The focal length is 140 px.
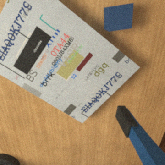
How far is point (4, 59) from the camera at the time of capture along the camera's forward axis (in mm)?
221

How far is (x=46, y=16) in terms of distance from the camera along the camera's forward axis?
20.0cm

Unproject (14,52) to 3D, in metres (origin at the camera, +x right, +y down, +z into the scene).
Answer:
(-0.113, -0.050, 0.218)

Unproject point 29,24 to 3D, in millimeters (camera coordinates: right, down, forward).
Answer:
(-80, -88, 202)

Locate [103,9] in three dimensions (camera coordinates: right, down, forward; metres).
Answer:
(0.033, -0.116, 0.226)

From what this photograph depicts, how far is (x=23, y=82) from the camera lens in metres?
0.243

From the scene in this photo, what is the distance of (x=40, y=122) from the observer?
317 millimetres

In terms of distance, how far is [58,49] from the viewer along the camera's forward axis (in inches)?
8.77

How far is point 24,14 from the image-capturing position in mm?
195

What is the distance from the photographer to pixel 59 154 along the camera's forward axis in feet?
1.220

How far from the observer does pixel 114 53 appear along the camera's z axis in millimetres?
235

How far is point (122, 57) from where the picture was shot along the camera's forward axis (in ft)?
0.784
